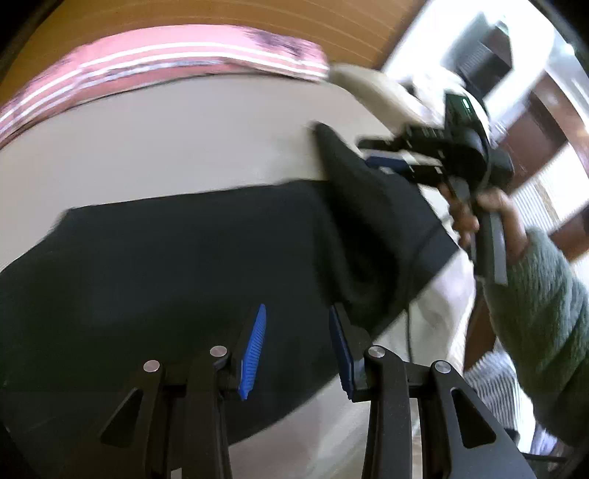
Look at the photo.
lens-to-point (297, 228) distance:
229 millimetres.
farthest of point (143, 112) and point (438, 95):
Point (438, 95).
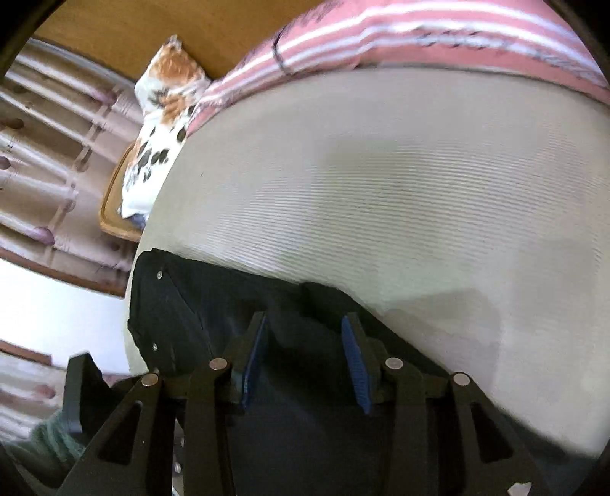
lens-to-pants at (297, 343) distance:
148 millimetres.
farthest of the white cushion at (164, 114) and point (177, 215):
The white cushion at (164, 114).
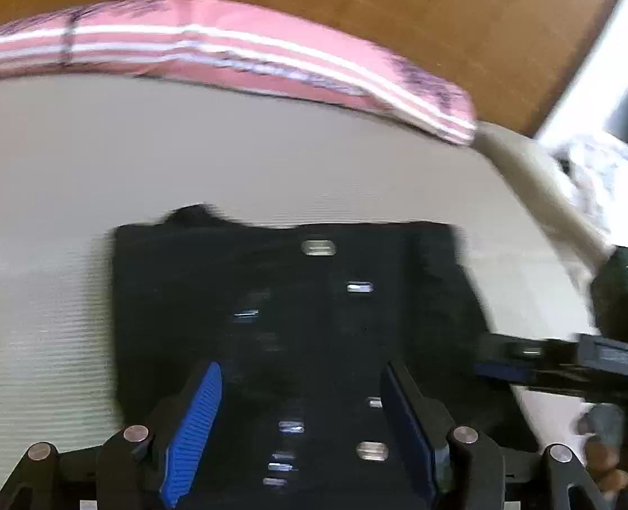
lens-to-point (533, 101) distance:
694 millimetres.
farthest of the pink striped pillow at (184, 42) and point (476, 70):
Point (476, 70).
